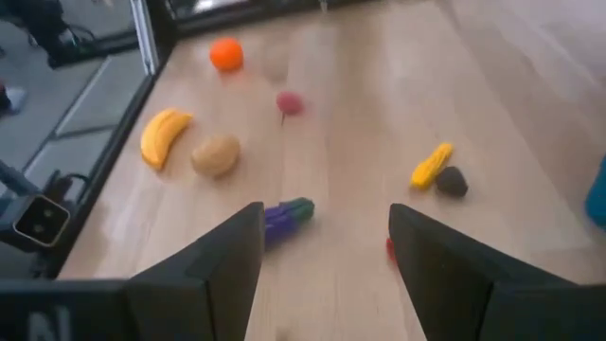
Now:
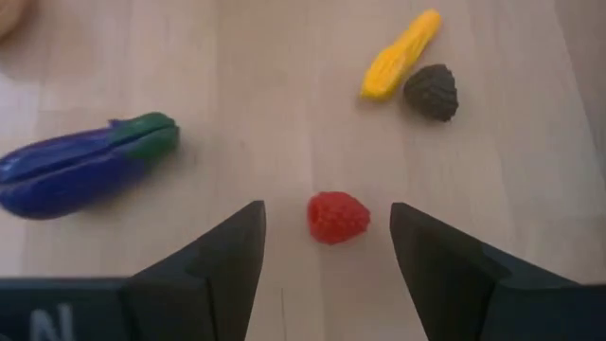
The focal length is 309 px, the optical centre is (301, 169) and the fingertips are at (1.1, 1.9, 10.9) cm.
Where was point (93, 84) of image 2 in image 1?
[265, 190]
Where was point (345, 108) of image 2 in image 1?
[401, 194]
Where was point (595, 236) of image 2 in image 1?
[579, 260]
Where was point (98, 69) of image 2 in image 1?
[268, 182]
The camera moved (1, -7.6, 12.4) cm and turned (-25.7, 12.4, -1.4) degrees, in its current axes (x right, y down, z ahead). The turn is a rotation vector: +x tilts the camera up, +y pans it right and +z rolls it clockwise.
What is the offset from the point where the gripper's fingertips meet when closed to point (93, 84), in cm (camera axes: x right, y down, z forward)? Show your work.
Match in image 1: (265, 190)
Lens distortion: small
With the camera's turn undone = (265, 190) rotated by (25.7, -12.4, 1.4) degrees = (189, 40)
Disparity in x = 189 - 93 = 96 px
Pixels from centre = 189 - 301 = -112 px
Depth = (focal length * move right - pixels from centre * move ahead) / disparity = (309 * 1 - (-112) * 12.4) / 96 = (309 - (-1388.8)) / 96 = 1697.8 / 96 = 17.7 cm
Right of the camera: about -12.1 cm
Down from the camera: about -4.9 cm
Offset = (right, down, depth) - fingertips = (-12.1, -4.9, 17.7) - (1.1, 1.9, 10.9) = (-13.2, -6.8, 6.8) cm
If I closed now, would that point be between the fingertips? no
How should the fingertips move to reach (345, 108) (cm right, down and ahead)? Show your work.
Match in image 1: (401, 194)
Lens distortion: small
With the camera's turn undone = (401, 194) rotated by (25.7, -12.4, 1.4) degrees = (335, 53)
Disparity in y = 53 - 108 = -55 px
Pixels from centre = 53 - 169 = -116 px
Depth = (focal length * move down - pixels from centre * move ahead) / disparity = (309 * (-7.6) - (-116) * 12.4) / (-55) = (-2348.4 - (-1438.4)) / (-55) = -910 / (-55) = 16.5 cm
Right of the camera = (x - centre x) * depth / focal length = (345 - 301) * 16.5 / 309 = 2.3 cm
Down from the camera = (y - centre y) * depth / focal length = (108 - 169) * 16.5 / 309 = -3.3 cm
Offset = (right, down, depth) - fingertips = (2.3, -3.3, 16.5) - (1.1, 1.9, 10.9) = (1.2, -5.2, 5.6) cm
If I closed now, would that point be between the fingertips? no
